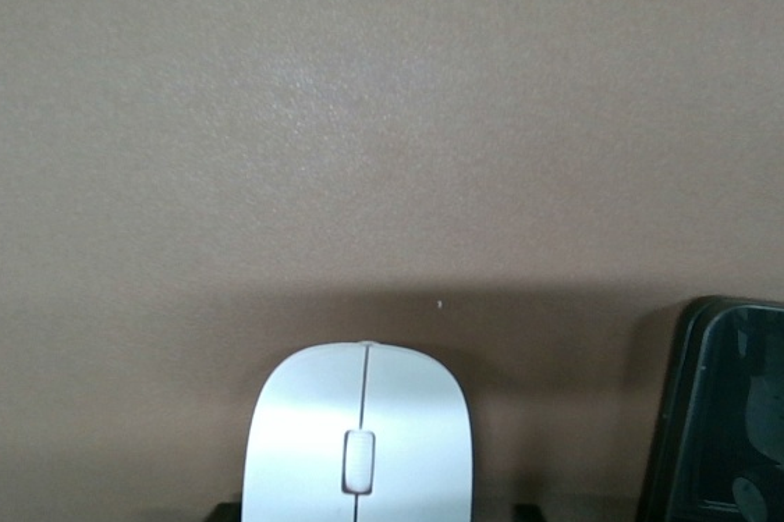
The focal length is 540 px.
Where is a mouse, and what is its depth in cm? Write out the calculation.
Pixel: (357, 503)
Edge pixels: (242, 493), (471, 498)
Apparent size = sqrt((471 - 242)^2 + (498 - 493)^2) = 229 px
Physical size: about 5.8 cm
Depth = focal length * physical size / apparent size = 540 * 5.8 / 229 = 13.7 cm
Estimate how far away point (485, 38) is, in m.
0.134
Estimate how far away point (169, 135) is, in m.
0.138
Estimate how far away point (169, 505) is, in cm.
15.7
